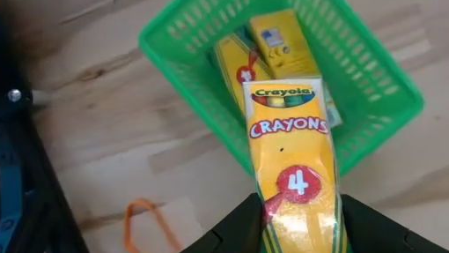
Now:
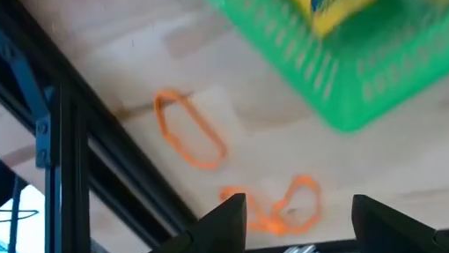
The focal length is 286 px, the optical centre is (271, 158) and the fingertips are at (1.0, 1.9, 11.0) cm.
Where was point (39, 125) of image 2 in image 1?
[3, 222]
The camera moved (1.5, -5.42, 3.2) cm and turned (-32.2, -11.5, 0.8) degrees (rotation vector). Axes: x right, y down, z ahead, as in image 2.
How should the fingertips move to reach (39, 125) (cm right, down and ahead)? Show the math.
Match in image 1: (3, 222)
Lens distortion: small
With the camera's turn undone = (3, 222) rotated by (32.2, 11.5, -0.8) degrees = (89, 61)
Shift in y = 61 − 125 = -64 px
Pixels from centre = 61 − 158 = -97 px
Depth = (focal length × move down − pixels from centre × move ahead) ÷ shift = (286 × (-5.42) − (-97) × 3.2) ÷ (-64) = (-1550.12 − (-310.4)) ÷ (-64) = -1239.72 ÷ (-64) = 19.4 cm
Right of the camera ≈ -16.0 cm
Down from the camera ≈ -2.3 cm
Offset = (right, down, depth) − fingertips = (-16.0, -2.3, 19.4) − (1.0, 1.9, 11.0) = (-17.0, -4.2, 8.4) cm
Between the fingers? no
